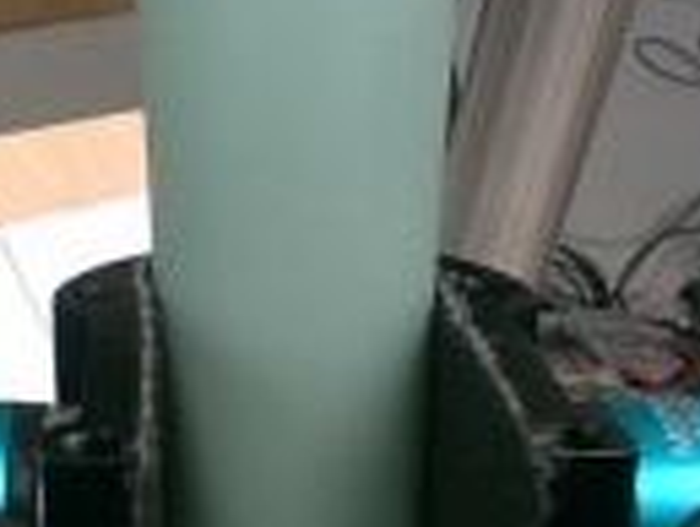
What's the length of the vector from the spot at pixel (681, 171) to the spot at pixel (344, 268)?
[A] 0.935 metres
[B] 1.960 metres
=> B
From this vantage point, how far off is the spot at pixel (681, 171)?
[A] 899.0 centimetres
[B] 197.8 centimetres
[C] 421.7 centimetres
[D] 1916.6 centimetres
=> B
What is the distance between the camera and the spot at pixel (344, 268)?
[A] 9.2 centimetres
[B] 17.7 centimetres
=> A
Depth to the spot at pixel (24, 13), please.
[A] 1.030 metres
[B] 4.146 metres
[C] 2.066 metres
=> C
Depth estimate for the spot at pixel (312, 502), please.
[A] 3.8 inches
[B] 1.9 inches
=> A
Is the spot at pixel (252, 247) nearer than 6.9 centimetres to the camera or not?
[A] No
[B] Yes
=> A
